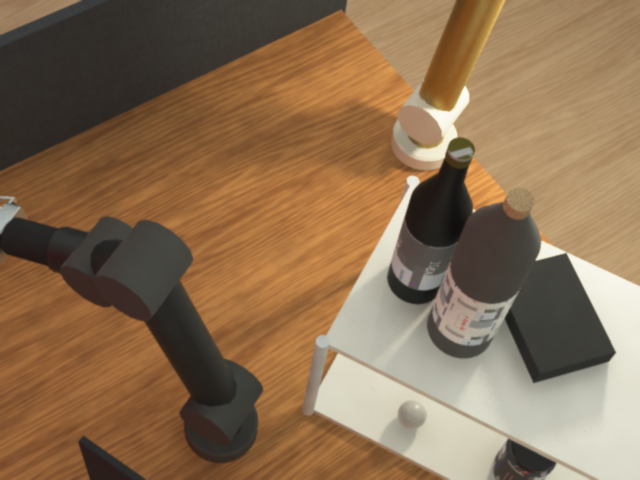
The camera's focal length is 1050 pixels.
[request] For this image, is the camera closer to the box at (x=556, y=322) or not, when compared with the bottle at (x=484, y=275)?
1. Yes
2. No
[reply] 2
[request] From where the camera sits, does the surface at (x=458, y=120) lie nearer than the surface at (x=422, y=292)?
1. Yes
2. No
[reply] 2
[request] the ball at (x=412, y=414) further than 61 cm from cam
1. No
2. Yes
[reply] 2
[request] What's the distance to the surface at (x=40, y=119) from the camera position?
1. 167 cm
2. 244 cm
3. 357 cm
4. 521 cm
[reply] 1
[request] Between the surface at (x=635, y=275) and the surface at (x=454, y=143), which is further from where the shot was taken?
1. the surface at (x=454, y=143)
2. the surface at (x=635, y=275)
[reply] 2
